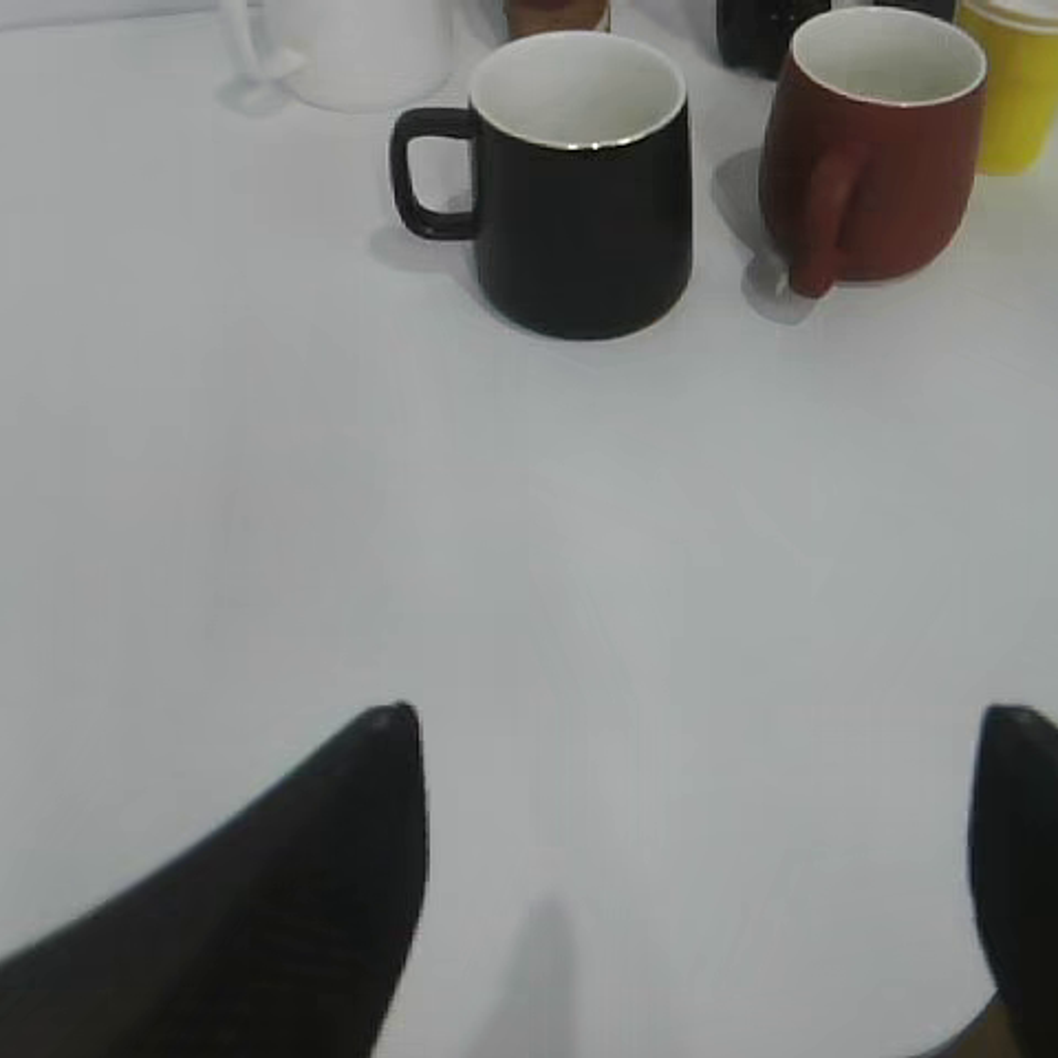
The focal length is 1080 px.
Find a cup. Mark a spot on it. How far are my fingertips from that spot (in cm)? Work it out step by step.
Where the fingertips would meet: at (690, 778), depth ≈ 12.0 cm
Cup: at (574, 120), depth ≈ 44.4 cm
Ahead = object depth − fingertip depth = 44.4 − 12.0 = 32.4 cm
Right of the fingertips ≈ -4.1 cm
Down from the fingertips ≈ -18.4 cm
Distance = √(ahead² + right² + down²) = √(32.4² + (-4.1)² + (-18.4)²) = 37.5 cm
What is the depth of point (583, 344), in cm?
43.1
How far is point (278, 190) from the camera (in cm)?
49.2
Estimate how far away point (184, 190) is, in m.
0.490
